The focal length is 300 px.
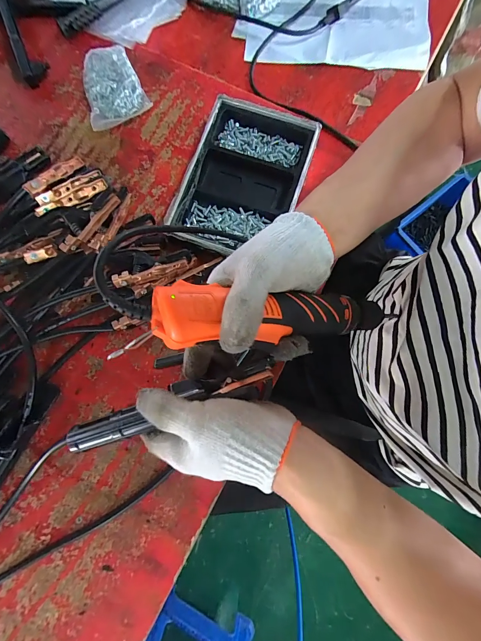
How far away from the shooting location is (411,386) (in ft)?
1.01

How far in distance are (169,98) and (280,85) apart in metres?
0.18

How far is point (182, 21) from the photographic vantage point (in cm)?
48.0

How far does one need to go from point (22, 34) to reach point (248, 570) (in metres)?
1.53

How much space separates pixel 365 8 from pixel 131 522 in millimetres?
853

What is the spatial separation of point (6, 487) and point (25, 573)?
100 mm

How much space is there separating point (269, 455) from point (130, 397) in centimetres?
24.4

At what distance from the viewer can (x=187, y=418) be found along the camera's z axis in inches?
9.05

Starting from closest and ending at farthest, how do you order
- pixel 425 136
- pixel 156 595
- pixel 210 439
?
1. pixel 210 439
2. pixel 425 136
3. pixel 156 595

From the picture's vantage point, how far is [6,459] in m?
0.35

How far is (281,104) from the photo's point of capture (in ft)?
1.54

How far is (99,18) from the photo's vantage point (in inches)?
18.43

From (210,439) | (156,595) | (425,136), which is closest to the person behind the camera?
(210,439)

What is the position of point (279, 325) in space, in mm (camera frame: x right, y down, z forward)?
(32, 4, 246)

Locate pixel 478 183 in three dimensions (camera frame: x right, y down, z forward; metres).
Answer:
(0.203, -0.117, 0.255)

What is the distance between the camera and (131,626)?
0.34 m

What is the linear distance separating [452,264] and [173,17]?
57.4 centimetres

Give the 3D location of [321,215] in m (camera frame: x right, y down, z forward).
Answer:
(0.068, -0.089, 0.252)

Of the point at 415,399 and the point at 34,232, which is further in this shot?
the point at 34,232

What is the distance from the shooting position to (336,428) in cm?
43.6

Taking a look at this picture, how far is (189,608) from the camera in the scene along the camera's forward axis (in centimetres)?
92.2

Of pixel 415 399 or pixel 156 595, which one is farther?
pixel 156 595

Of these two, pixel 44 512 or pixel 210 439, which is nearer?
pixel 210 439
